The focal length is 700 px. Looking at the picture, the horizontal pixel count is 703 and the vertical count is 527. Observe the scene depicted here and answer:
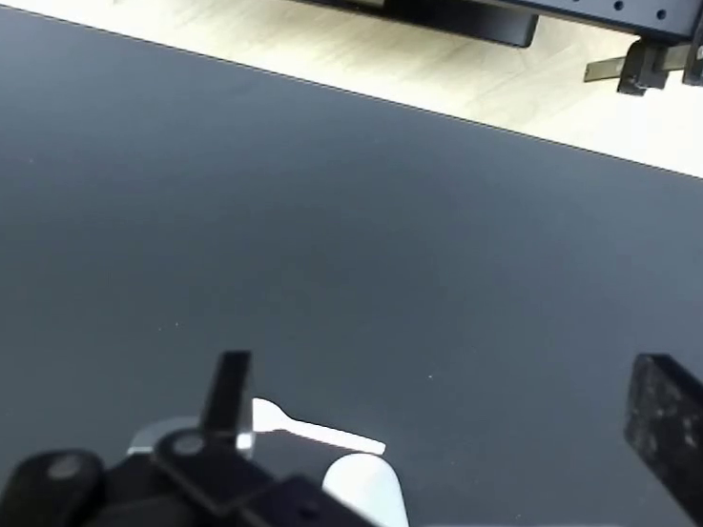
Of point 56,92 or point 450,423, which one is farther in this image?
point 450,423

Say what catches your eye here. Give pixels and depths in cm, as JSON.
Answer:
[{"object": "mug", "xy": [367, 488], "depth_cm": 56.6}, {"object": "spoon", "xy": [320, 432], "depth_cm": 62.1}]

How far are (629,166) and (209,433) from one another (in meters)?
0.519

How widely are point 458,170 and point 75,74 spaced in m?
0.316

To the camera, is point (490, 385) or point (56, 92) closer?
point (56, 92)

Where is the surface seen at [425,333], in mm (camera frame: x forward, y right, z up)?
(599, 63, -60)

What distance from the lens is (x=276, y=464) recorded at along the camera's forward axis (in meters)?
0.630

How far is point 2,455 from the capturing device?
0.644m

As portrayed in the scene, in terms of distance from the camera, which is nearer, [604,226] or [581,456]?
[604,226]

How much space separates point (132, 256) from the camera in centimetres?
59.1

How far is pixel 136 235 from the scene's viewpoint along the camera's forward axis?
1.926 feet

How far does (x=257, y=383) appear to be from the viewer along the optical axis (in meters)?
0.613

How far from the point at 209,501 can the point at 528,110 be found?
1271mm

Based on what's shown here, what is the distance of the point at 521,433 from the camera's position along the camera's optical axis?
619mm

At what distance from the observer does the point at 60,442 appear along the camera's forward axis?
638 millimetres

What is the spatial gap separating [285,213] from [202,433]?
464mm

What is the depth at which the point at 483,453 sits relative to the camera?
2.050ft

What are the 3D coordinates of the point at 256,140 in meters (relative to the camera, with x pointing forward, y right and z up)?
(0.564, -0.077, 0.098)
